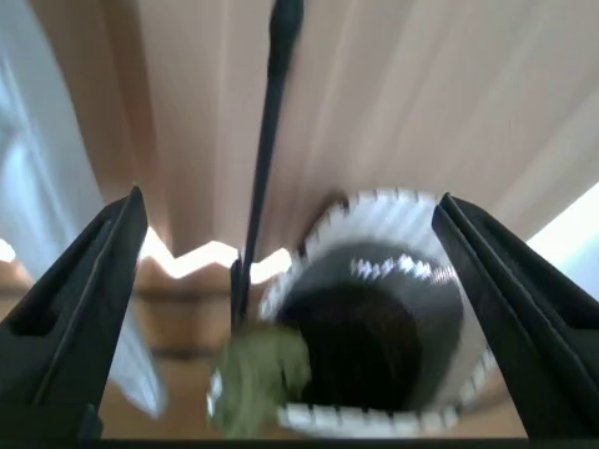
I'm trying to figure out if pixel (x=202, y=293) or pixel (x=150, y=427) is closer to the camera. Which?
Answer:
pixel (x=150, y=427)
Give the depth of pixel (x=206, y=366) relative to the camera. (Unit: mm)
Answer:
943
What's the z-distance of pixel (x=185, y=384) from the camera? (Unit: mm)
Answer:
902
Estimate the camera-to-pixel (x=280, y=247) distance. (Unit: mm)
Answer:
1053
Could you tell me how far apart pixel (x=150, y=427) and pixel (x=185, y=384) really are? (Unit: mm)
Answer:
112
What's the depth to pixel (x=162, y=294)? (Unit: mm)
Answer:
1000
